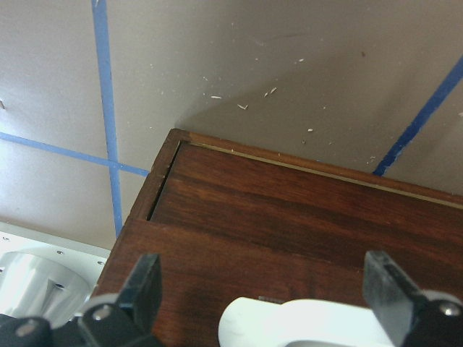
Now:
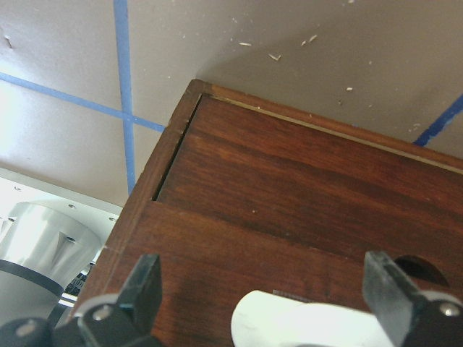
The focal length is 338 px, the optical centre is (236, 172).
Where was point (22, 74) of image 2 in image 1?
[13, 131]
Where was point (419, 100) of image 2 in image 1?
[371, 136]
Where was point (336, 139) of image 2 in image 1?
[302, 174]
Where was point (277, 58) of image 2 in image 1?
[245, 107]
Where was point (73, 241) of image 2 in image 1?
[62, 287]
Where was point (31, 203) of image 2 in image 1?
[19, 252]
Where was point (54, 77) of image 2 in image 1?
[44, 132]
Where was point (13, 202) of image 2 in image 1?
[1, 252]
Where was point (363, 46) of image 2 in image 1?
[316, 94]
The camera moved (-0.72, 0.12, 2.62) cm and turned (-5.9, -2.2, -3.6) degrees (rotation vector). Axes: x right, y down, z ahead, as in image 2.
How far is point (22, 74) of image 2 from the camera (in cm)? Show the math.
Match in image 1: (13, 131)
Lens distortion: small
Without the rotation = (13, 131) rotated by (5.9, 2.2, 3.6) degrees = (31, 83)
Shift in x = 31 - 22 = 9 px, too small to triangulate
Depth by eye ≈ 30.4 cm
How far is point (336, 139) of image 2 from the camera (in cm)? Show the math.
Match in image 1: (302, 174)
Lens distortion: small
Without the rotation = (302, 174) rotated by (5.9, 2.2, 3.6) degrees = (317, 144)
Shift in x = 317 - 336 = -19 px
Pixels from centre = 317 - 236 = 81 px
Depth = (focal length * move right - pixels from centre * move ahead) / shift = (338 * (-0.72) - 81 * 2.62) / (-19) = (-243.36 - 212.22) / (-19) = -455.58 / (-19) = 24.0 cm
